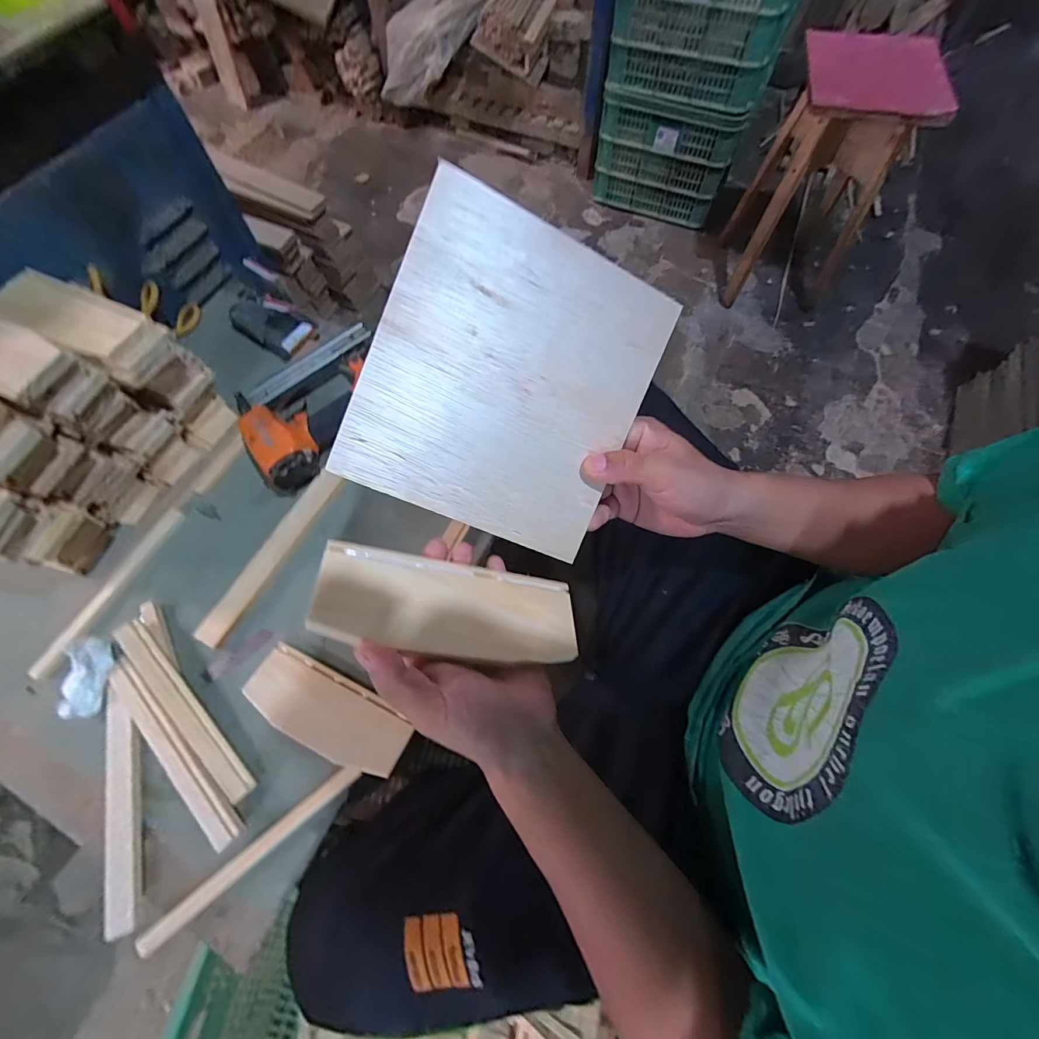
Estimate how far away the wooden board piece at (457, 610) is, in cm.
30.1
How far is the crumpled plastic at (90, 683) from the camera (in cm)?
45.5
